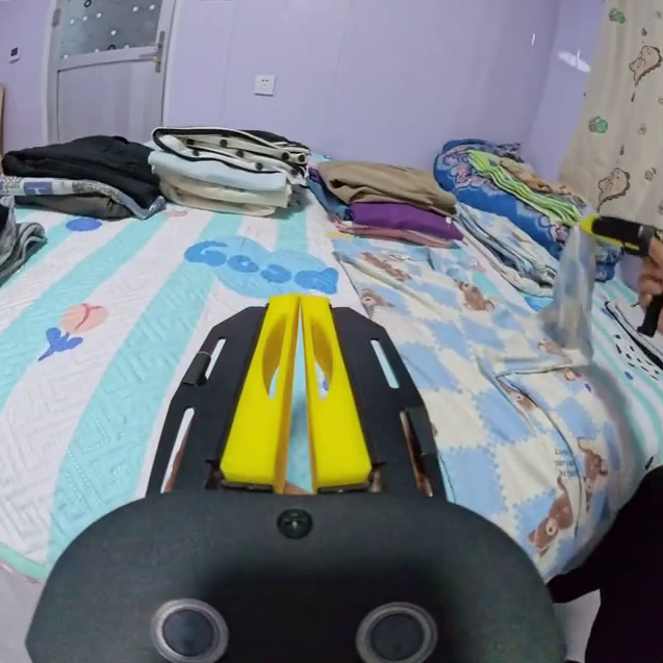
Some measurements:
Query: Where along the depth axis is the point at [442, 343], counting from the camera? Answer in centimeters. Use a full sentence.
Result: The distance from the camera to the point at [442, 343] is 32.7 cm.
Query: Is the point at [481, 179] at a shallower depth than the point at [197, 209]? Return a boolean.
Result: false
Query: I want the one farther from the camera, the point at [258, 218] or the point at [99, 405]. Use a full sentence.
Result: Between the point at [258, 218] and the point at [99, 405], the more distant from the lens is the point at [258, 218].
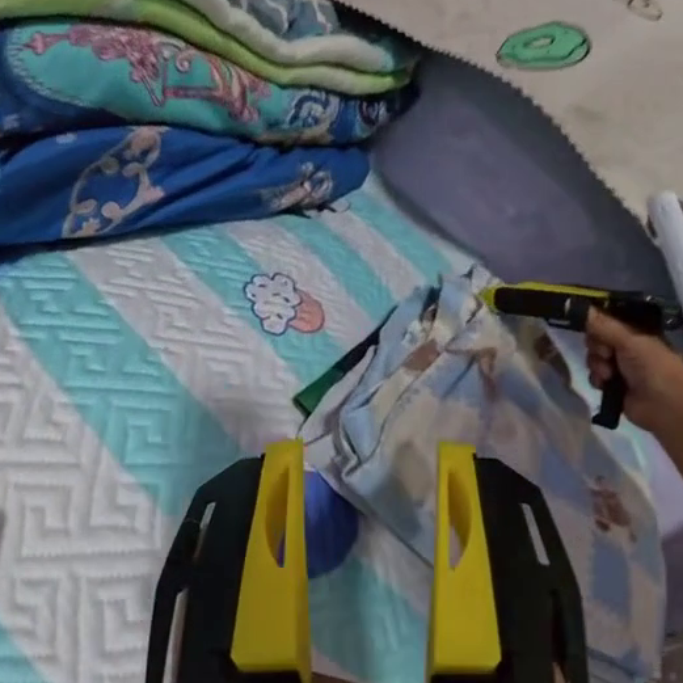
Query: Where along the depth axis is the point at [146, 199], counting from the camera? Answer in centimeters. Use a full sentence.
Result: The distance from the camera to the point at [146, 199] is 21.7 cm.
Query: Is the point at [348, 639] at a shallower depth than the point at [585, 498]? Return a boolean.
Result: true
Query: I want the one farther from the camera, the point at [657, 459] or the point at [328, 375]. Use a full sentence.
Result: Between the point at [657, 459] and the point at [328, 375], the more distant from the lens is the point at [657, 459].
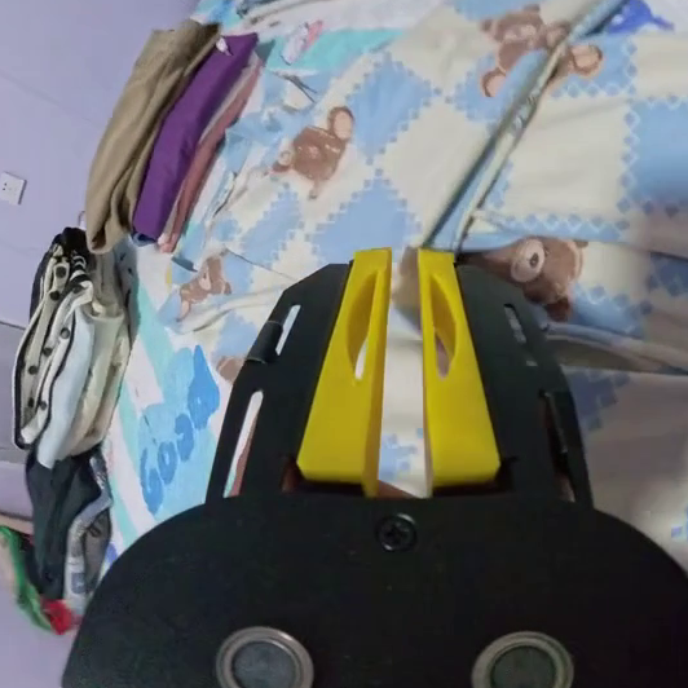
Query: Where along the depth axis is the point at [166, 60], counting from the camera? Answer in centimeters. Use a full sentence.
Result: The distance from the camera to the point at [166, 60] is 32.5 cm.
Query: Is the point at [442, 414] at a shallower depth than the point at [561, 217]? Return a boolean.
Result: true
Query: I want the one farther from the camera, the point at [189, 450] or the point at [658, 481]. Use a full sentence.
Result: Between the point at [189, 450] and the point at [658, 481], the more distant from the lens is the point at [189, 450].
